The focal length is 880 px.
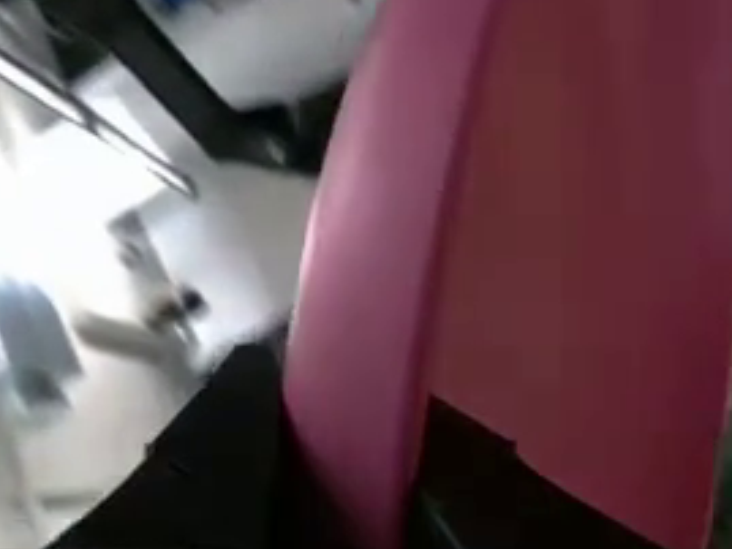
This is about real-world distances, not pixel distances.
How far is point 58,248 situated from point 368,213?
3661 mm

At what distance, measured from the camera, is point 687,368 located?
210 mm

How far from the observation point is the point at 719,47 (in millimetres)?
187

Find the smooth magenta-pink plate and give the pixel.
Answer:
[537, 145]

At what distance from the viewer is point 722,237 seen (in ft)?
0.69

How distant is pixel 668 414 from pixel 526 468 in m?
0.14

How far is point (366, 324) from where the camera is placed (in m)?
0.08

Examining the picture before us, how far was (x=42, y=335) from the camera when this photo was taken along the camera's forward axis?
2.89 metres

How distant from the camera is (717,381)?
218mm

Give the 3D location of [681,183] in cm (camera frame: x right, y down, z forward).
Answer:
(6.4, -1.9, 19.5)

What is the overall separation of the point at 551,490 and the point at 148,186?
161.23 inches

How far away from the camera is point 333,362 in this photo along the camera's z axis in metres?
0.08

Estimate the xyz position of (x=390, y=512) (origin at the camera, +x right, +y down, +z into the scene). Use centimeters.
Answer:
(0.2, 1.9, 7.3)

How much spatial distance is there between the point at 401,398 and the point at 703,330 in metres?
0.16

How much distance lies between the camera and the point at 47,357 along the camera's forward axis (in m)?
2.89
